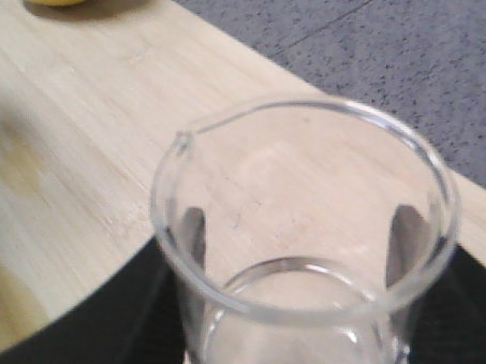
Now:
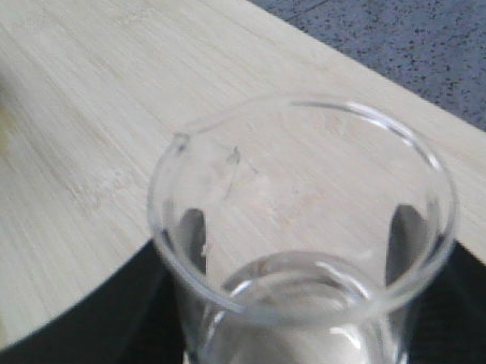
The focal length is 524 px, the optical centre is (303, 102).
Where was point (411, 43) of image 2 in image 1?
[383, 78]
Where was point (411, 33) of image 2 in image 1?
[382, 69]
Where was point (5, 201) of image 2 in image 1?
[47, 234]
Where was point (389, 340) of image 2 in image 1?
moved
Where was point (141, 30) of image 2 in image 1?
[145, 70]
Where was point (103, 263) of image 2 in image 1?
hidden
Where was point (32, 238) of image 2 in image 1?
[76, 267]
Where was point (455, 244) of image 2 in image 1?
on the gripper
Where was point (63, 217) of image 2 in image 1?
[100, 247]
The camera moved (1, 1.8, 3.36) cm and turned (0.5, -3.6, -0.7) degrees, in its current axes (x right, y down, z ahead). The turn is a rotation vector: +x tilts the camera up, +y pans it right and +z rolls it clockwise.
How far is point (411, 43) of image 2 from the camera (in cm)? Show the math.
In image 1: (383, 78)
Lens distortion: small
Corrected for the turn = (383, 78) rotated by (-0.5, 3.6, 0.7) degrees = (417, 84)
Disparity in y = 84 - 43 = 41 px
Pixels from centre = 84 - 102 = -18 px
Depth = (focal length * move down - pixels from centre * move ahead) / disparity = (524 * 1.8 - (-18) * 3.36) / 41 = (943.2 - (-60.48)) / 41 = 1003.68 / 41 = 24.5 cm
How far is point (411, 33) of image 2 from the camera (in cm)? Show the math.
In image 1: (382, 69)
Lens distortion: small
Corrected for the turn = (382, 69) rotated by (-0.5, 3.6, 0.7) degrees = (416, 74)
Disparity in y = 74 - 33 = 41 px
Pixels from centre = 74 - 102 = -28 px
Depth = (focal length * move down - pixels from centre * move ahead) / disparity = (524 * 1.8 - (-28) * 3.36) / 41 = (943.2 - (-94.08)) / 41 = 1037.28 / 41 = 25.3 cm
